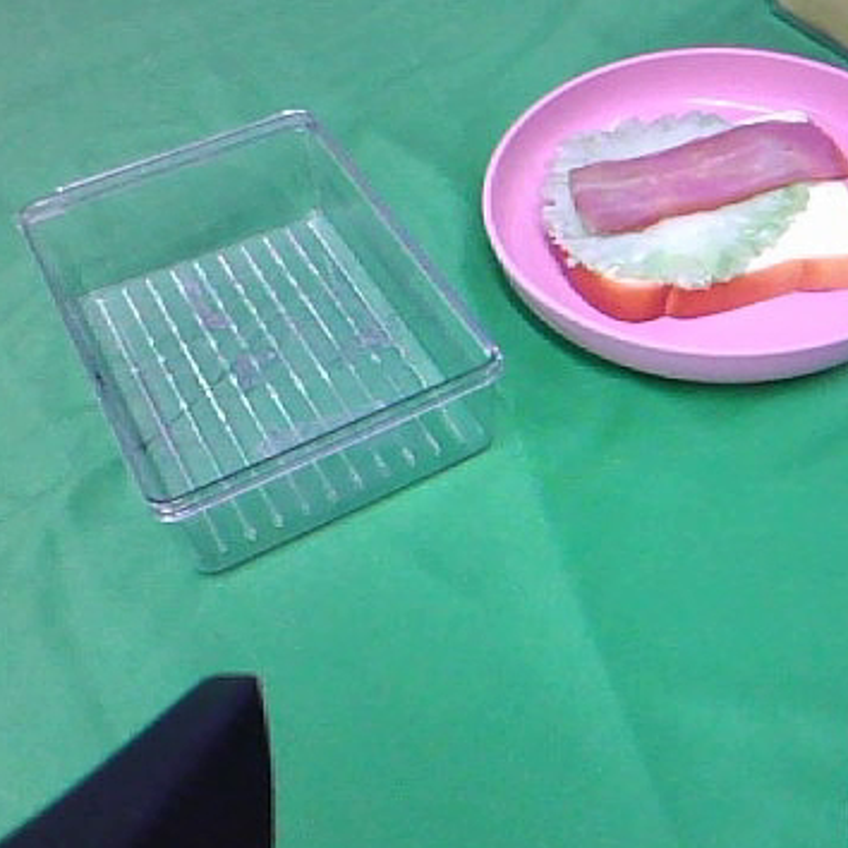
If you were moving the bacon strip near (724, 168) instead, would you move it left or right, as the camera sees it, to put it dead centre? left
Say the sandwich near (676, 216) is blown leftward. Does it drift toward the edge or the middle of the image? the middle
